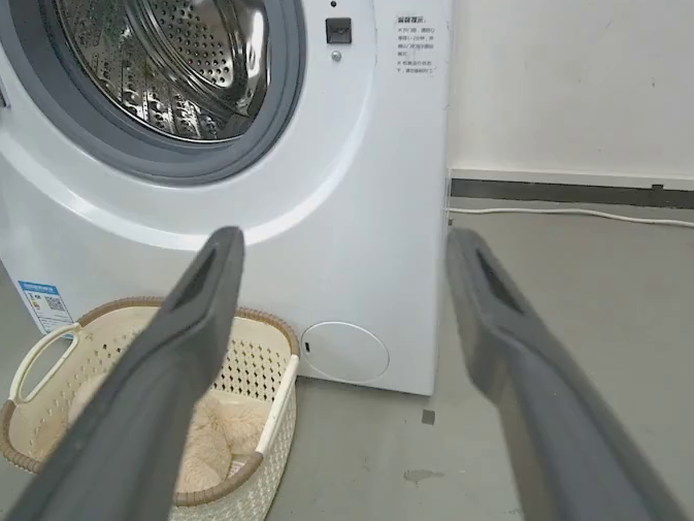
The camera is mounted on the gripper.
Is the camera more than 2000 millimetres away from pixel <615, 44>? no
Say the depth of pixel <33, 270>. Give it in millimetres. 697 millimetres
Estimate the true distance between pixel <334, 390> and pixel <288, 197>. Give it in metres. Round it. 0.31 metres
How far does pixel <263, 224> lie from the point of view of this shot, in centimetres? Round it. 57 centimetres
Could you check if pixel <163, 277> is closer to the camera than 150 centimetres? yes
